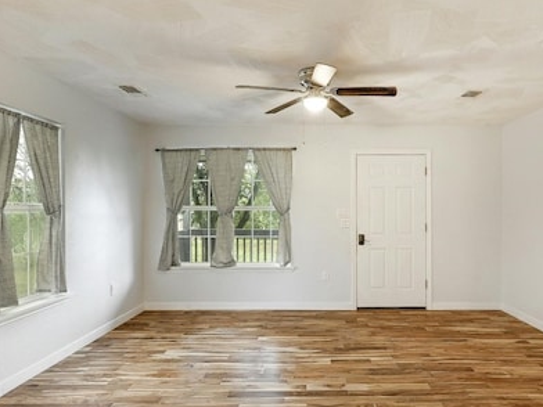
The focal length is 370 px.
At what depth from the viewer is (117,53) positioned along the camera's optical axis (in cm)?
276

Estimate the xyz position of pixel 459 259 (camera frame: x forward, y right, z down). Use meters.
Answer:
(4.74, 2.52, 0.75)

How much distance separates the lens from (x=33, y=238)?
133 inches

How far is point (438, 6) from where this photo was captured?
195 centimetres

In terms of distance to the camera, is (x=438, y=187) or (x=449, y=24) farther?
(x=438, y=187)

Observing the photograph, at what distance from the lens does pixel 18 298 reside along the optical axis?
318cm

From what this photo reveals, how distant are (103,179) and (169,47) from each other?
6.81 feet

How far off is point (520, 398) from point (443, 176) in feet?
9.66

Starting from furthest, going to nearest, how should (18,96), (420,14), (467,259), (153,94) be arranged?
(467,259), (153,94), (18,96), (420,14)

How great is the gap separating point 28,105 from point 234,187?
2.39 meters

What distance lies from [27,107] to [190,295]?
2.92 metres

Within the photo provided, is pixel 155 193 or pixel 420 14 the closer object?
pixel 420 14

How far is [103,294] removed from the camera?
418 cm

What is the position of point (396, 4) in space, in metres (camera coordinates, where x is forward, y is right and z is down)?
(1.96, 0.69, -1.08)

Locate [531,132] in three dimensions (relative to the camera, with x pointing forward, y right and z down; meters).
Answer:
(4.07, 3.05, -0.84)

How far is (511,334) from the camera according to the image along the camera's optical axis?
3720 millimetres

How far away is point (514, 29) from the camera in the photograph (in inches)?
84.8

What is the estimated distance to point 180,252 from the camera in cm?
517

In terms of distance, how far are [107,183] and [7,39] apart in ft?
6.12

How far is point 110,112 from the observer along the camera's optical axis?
4319 millimetres

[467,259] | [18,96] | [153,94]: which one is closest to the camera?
[18,96]

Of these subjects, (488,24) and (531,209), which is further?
(531,209)

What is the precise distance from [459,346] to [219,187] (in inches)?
131
